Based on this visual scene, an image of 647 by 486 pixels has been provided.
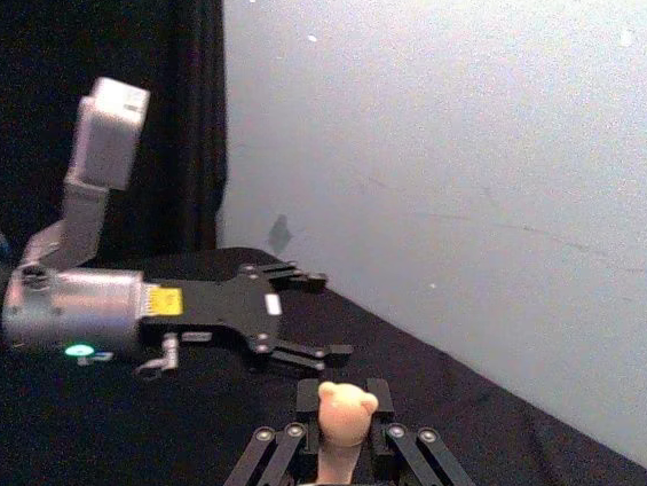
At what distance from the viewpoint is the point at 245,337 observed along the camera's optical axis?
30.7 cm

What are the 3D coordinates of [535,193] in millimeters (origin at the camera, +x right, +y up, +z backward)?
(216, 51, -460)

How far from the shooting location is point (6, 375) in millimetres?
429

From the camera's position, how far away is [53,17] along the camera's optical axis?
2.520 feet

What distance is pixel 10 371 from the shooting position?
436mm

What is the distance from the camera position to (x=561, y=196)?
44.0 centimetres

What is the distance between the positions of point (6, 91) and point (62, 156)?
13.2 cm

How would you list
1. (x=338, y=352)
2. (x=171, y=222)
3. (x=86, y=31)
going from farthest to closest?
(x=171, y=222) → (x=86, y=31) → (x=338, y=352)

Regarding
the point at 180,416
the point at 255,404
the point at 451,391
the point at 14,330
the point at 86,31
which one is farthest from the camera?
the point at 86,31

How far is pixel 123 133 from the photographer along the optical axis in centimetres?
20.7

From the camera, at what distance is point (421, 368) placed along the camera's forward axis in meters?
0.519

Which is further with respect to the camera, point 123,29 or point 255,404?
point 123,29

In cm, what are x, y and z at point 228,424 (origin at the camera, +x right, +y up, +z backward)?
(-8.5, -16.3, -40.1)

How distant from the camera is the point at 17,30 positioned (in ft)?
2.447

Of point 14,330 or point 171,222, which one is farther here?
point 171,222

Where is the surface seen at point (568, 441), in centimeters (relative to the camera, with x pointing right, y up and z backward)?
(23.2, -18.8, -42.0)

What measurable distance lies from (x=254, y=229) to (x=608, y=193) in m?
0.618

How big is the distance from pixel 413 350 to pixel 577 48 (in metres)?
0.364

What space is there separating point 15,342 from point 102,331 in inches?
1.90

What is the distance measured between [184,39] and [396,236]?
586 mm

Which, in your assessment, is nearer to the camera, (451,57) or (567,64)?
(567,64)

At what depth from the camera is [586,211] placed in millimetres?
424

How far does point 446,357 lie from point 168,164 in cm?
68.3
